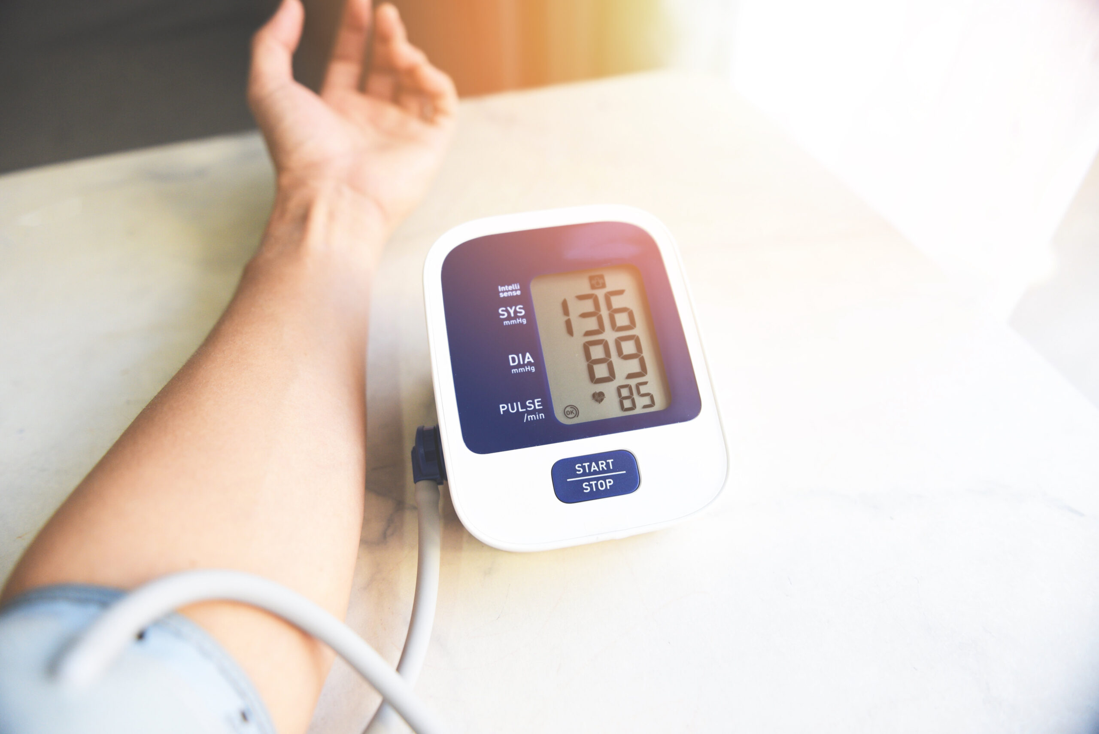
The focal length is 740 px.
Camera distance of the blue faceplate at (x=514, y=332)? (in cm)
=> Around 28.8 cm.
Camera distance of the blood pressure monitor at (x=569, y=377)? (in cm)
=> Around 28.7 cm.
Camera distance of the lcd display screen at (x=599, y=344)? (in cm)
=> Around 29.3 cm.
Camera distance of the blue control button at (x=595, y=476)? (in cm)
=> Around 27.0 cm.
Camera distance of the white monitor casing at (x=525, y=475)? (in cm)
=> Around 27.0 cm.
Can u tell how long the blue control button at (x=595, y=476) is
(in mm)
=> Around 31 mm.
